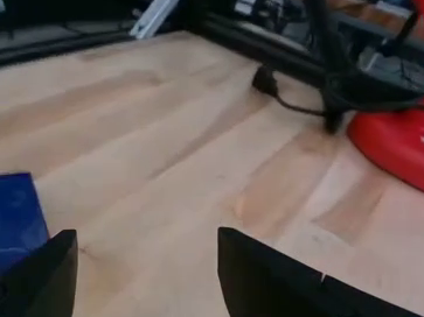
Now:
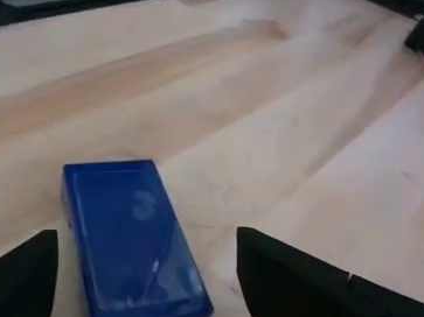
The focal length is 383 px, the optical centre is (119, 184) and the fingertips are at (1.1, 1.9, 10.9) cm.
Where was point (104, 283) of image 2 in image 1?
out of view
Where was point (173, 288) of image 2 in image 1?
[29, 241]
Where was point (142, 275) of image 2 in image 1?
[12, 236]
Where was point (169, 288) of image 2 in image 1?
[27, 241]
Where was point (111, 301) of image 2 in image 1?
out of view
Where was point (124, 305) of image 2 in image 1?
out of view
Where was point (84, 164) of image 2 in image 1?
out of view
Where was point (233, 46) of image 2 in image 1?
[114, 91]
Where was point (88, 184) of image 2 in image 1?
out of view
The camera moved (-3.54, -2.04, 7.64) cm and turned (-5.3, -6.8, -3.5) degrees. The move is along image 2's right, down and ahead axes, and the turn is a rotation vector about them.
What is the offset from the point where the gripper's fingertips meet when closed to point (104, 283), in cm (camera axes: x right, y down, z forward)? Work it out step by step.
Same point in image 1: out of view, so can't triangulate
Depth ≈ 10.1 cm
Right of the camera = (x - centre x) * depth / focal length = (104 - 119) * 10.1 / 383 = -0.4 cm
Down from the camera = (y - centre y) * depth / focal length = (283 - 184) * 10.1 / 383 = 2.6 cm
From the fingertips = (right, down, depth) - fingertips = (-0.4, 2.6, 10.1) - (1.1, 1.9, 10.9) = (-1.5, 0.7, -0.8) cm
Would the fingertips close on that exact spot? yes
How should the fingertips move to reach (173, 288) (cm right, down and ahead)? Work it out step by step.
Same point in image 1: (29, 241)
Lens distortion: small
Without the rotation = (29, 241) rotated by (5.3, 6.8, 3.5) degrees = (74, 200)
Shift in x = 74 - 173 = -99 px
Pixels from centre = 74 - 119 = -45 px
Depth = (focal length * move right - pixels from centre * move ahead) / shift = (383 * (-3.54) - (-45) * 7.64) / (-99) = (-1355.82 - (-343.8)) / (-99) = -1012.02 / (-99) = 10.2 cm
Right of the camera = (x - centre x) * depth / focal length = (173 - 119) * 10.2 / 383 = 1.4 cm
Down from the camera = (y - centre y) * depth / focal length = (288 - 184) * 10.2 / 383 = 2.8 cm
From the fingertips = (right, down, depth) - fingertips = (1.4, 2.8, 10.2) - (1.1, 1.9, 10.9) = (0.3, 0.9, -0.7) cm
Would the fingertips close on that exact spot? yes
